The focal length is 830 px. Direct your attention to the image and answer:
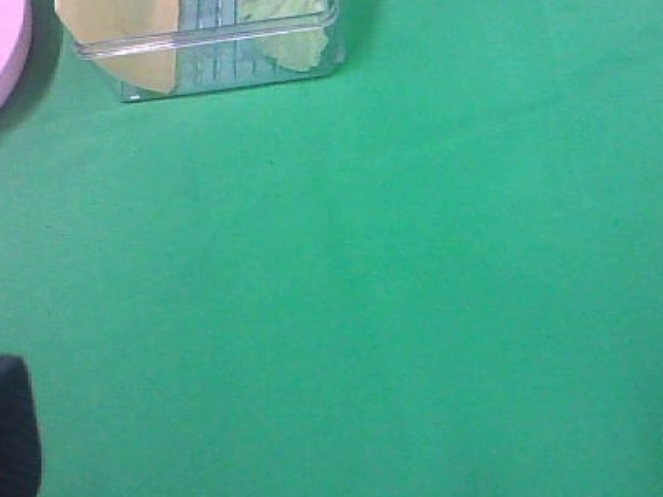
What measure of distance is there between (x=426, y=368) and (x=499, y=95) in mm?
147

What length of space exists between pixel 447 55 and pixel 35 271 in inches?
9.08

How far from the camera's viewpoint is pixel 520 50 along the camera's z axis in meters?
0.42

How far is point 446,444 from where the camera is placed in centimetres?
33.0

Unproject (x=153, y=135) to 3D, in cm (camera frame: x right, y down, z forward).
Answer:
(-9.2, -5.9, 42.8)

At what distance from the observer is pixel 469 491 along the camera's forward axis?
1.053ft

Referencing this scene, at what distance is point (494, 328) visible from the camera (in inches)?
13.79

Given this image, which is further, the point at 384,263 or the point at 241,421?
the point at 384,263

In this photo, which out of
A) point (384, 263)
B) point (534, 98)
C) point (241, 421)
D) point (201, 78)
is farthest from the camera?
point (201, 78)

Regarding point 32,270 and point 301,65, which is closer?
point 32,270

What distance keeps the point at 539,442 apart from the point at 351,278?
4.08 inches

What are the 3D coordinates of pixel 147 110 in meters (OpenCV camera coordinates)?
(-0.098, -0.073, 0.437)

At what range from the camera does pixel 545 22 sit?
429 millimetres

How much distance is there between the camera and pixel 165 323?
14.70 inches

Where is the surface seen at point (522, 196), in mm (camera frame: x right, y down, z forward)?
(88, -24, 379)

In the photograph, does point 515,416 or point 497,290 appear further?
point 497,290

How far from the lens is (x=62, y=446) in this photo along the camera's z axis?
1.156ft

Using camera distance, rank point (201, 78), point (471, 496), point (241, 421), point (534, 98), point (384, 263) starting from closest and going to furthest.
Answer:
1. point (471, 496)
2. point (241, 421)
3. point (384, 263)
4. point (534, 98)
5. point (201, 78)

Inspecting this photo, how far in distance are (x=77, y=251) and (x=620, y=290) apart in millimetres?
247

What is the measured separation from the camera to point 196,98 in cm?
43.6

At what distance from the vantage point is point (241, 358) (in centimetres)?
36.0

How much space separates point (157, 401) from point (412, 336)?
0.11 m

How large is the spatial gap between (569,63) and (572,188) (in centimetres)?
7.6
